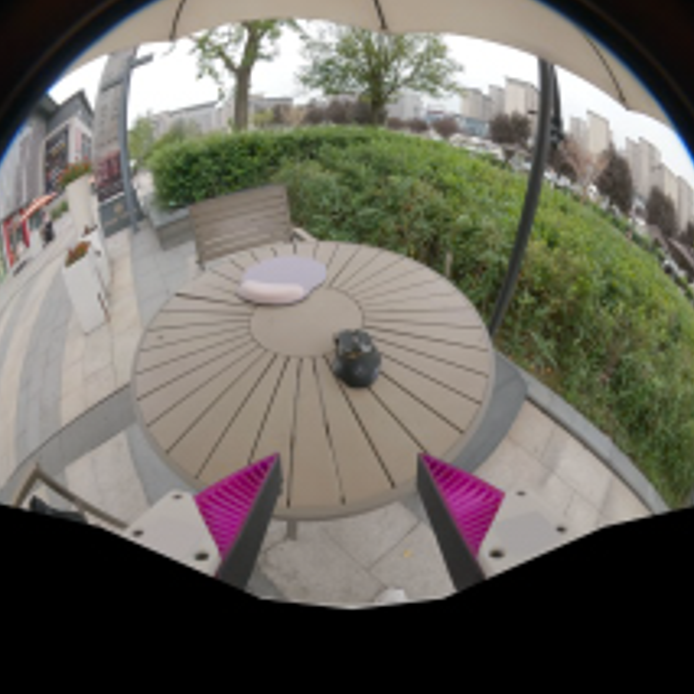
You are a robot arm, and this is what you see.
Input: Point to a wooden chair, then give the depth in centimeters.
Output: column 242, row 219, 119.5 cm
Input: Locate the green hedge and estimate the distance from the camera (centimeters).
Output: column 558, row 265, 130.8 cm
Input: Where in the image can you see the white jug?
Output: I can't see the white jug here.
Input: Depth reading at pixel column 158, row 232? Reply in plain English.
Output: The distance between the camera and pixel column 158, row 232 comes out to 255.8 cm.
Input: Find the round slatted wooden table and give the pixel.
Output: column 232, row 395
